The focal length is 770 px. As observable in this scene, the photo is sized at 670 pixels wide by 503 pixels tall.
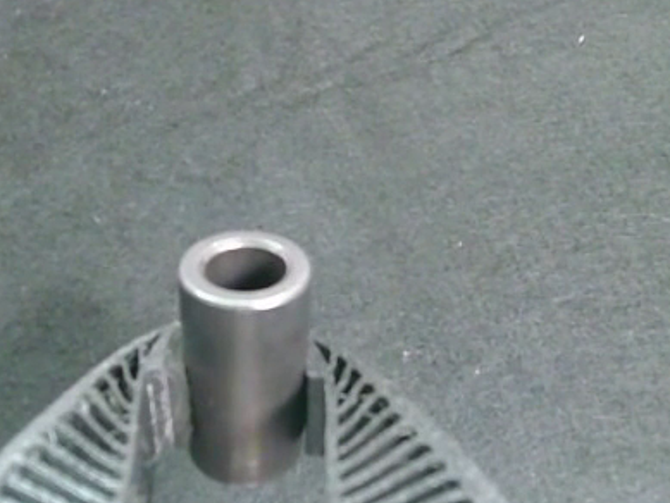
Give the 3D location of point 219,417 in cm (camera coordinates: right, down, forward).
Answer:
(-1.8, 2.6, 12.1)

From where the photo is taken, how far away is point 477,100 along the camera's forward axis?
0.210 metres

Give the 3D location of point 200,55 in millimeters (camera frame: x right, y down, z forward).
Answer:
(-36, -53, 207)

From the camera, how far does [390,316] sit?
0.183 m

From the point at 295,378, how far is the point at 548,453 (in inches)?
3.10

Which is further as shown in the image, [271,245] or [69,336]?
[69,336]

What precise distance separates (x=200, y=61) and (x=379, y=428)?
13.2 centimetres

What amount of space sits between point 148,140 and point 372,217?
0.060 metres

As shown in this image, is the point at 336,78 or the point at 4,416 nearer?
the point at 4,416

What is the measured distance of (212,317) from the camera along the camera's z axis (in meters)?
0.111

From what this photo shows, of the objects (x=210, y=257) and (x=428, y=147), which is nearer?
(x=210, y=257)

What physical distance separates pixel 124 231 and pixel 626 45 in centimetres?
14.6

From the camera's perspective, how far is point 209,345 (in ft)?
0.374

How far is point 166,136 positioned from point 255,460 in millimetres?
99

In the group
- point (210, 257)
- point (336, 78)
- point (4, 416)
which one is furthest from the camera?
point (336, 78)

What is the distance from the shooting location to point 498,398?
0.585 feet

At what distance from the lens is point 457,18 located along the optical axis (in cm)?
22.0

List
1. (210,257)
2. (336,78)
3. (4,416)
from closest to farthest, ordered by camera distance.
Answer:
(210,257) → (4,416) → (336,78)

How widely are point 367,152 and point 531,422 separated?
0.251ft

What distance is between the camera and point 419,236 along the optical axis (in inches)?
7.56

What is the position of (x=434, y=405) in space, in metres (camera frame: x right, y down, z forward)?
(0.022, 0.035, 0.176)

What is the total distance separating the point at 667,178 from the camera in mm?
205

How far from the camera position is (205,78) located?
204mm
